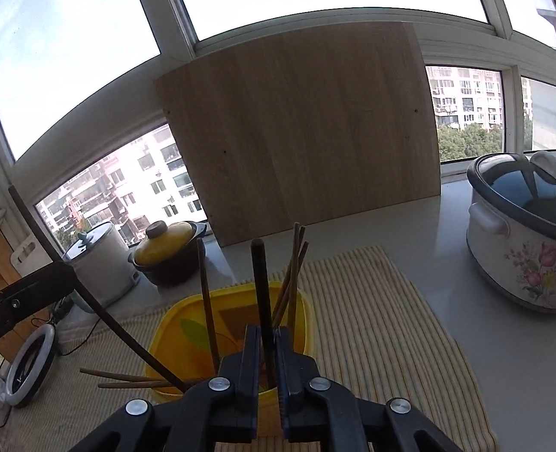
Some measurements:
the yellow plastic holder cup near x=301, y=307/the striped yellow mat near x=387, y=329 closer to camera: The yellow plastic holder cup
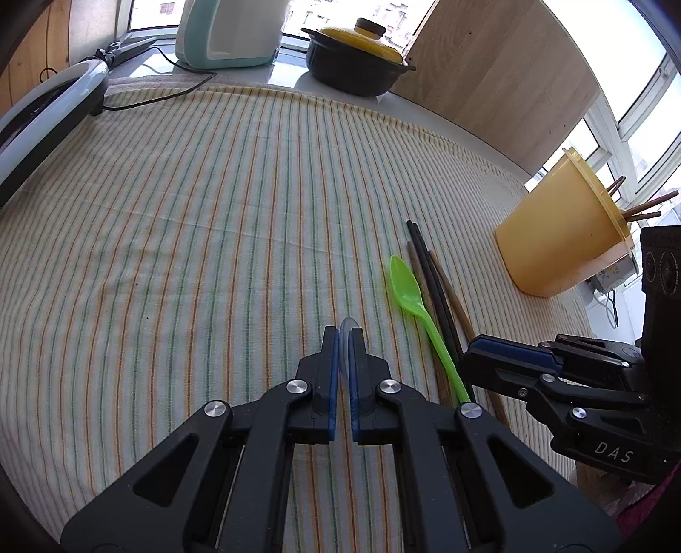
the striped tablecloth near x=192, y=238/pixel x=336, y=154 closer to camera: The striped tablecloth near x=192, y=238
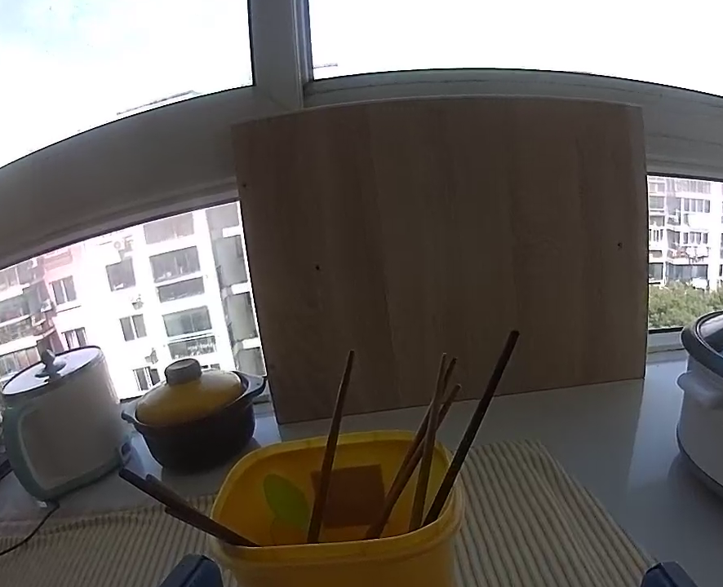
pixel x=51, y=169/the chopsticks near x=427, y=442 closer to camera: The chopsticks near x=427, y=442
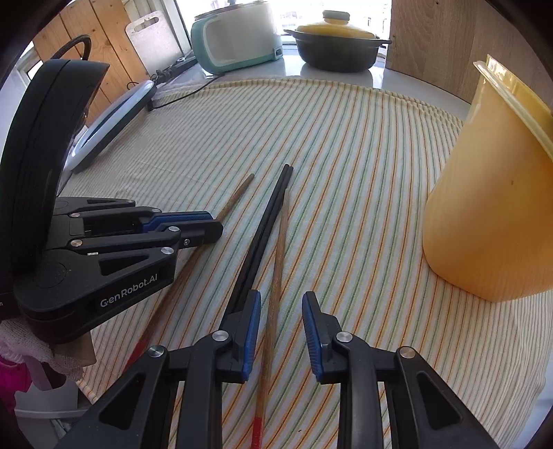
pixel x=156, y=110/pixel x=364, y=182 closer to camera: Pixel x=364, y=182
